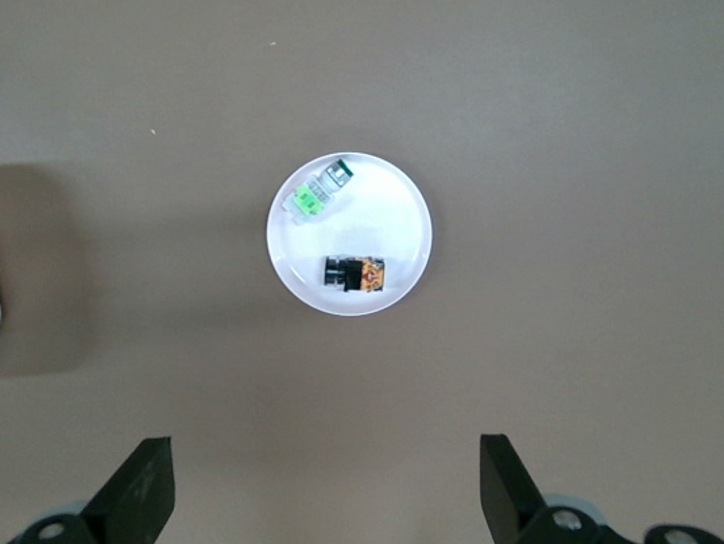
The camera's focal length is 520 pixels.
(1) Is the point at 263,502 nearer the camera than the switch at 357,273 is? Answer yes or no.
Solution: No.
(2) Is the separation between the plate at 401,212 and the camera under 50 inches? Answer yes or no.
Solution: Yes.
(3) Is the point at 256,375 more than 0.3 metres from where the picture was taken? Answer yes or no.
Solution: Yes.
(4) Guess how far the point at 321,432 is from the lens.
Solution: 66 centimetres.
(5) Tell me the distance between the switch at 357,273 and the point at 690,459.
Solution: 47 centimetres.
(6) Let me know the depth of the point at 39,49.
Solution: 57 centimetres.
